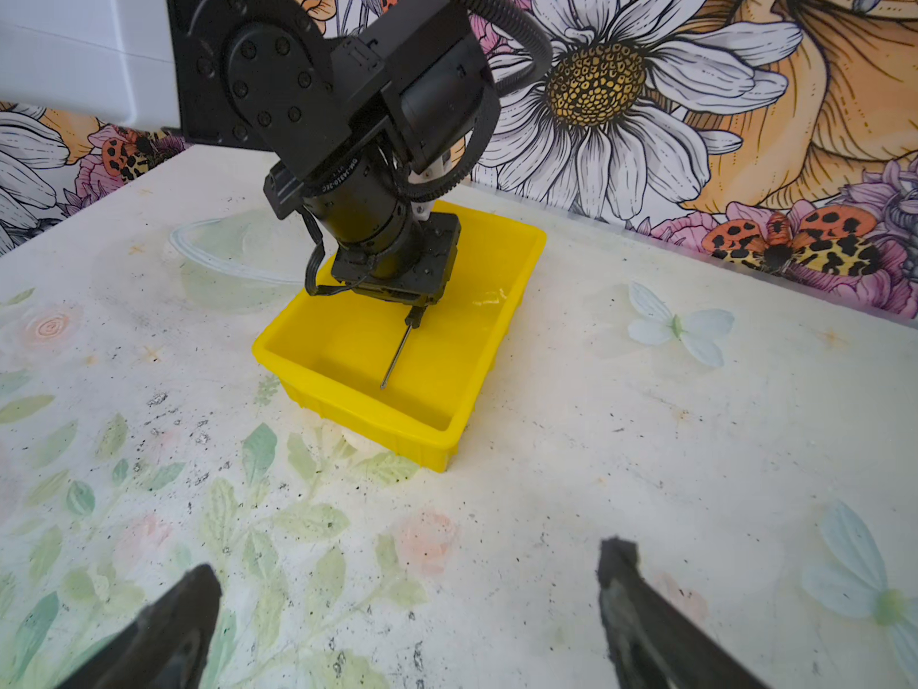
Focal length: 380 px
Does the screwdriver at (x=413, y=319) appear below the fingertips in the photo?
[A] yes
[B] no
B
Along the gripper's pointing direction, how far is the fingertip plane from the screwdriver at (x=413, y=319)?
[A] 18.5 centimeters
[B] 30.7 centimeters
B
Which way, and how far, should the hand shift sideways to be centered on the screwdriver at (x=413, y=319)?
0.9 centimeters to the right.
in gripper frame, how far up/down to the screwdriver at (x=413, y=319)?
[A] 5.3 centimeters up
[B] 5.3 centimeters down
B
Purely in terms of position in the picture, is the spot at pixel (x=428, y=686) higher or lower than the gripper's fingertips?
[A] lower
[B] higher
A
